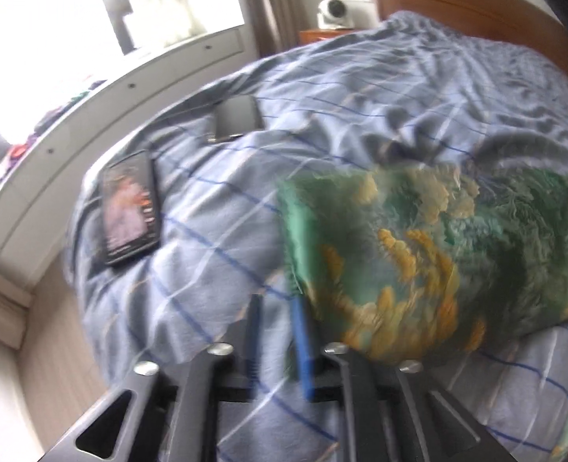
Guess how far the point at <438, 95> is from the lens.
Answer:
Around 31.1 centimeters
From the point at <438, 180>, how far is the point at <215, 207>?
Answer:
Around 18.1 centimeters
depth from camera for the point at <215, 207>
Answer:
Around 19.7 centimeters
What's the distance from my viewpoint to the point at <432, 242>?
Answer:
Around 12.3 centimeters
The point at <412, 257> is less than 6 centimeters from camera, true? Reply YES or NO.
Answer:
NO
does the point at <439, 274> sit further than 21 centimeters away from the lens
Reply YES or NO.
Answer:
NO
